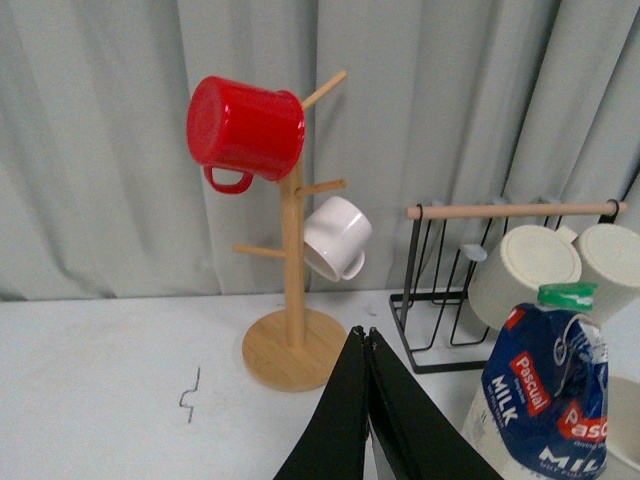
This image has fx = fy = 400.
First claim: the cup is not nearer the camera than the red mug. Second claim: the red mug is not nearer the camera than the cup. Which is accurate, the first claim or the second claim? the first claim
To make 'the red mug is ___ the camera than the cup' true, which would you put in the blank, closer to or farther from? closer to
